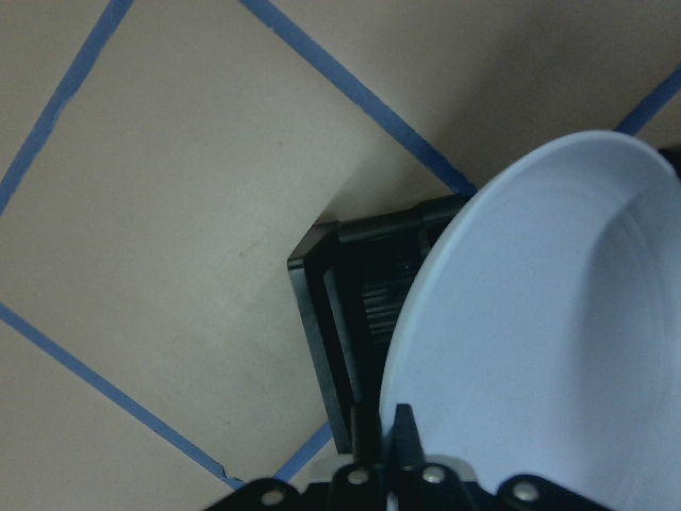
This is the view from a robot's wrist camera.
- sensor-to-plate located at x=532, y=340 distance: 0.212 meters.
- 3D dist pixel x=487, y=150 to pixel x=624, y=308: 0.098 meters.
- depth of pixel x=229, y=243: 0.271 meters.
